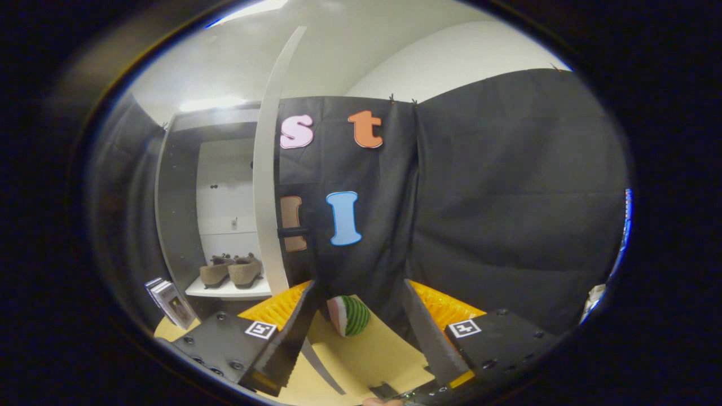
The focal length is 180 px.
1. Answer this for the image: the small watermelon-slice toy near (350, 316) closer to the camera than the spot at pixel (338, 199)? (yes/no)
yes
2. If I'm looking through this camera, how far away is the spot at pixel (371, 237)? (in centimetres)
94.2 cm
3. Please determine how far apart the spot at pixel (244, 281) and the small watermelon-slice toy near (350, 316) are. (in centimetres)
42.7 cm
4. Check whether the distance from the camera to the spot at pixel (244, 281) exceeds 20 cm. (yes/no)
yes
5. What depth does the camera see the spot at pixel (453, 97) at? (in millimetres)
652 mm
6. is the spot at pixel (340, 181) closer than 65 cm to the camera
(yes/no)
no
